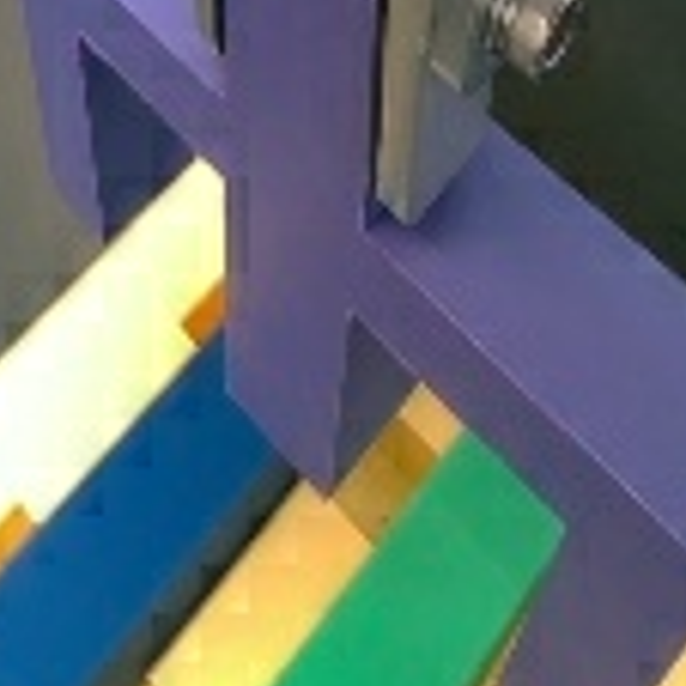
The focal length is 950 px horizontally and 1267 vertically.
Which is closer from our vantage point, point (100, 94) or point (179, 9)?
point (179, 9)

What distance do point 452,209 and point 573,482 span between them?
37 millimetres

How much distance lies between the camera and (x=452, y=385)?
0.15 m

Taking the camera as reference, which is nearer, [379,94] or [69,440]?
[379,94]

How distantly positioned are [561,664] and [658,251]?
0.770ft

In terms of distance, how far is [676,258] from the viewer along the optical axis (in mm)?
372

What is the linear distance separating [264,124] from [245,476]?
0.451ft

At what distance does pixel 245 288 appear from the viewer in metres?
0.19

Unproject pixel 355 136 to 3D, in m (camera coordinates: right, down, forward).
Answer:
(0.002, -0.023, 0.142)

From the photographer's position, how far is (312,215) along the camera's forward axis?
15.9cm

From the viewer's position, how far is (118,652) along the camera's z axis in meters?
0.26

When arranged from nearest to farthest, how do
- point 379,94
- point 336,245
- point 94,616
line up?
point 379,94 → point 336,245 → point 94,616

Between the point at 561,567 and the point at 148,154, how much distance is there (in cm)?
12.6

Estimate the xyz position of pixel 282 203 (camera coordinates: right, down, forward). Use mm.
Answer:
(-11, -18, 165)

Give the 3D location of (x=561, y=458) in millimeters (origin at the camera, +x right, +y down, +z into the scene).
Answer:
(32, 12, 142)

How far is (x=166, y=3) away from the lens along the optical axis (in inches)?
6.70

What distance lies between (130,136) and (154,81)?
0.05m

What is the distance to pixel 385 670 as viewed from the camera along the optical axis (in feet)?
0.85

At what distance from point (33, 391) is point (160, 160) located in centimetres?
11.3

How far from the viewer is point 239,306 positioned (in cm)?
19.3

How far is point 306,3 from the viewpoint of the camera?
0.14 m

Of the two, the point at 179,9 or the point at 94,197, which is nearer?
the point at 179,9

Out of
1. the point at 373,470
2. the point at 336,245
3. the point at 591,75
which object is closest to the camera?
the point at 336,245
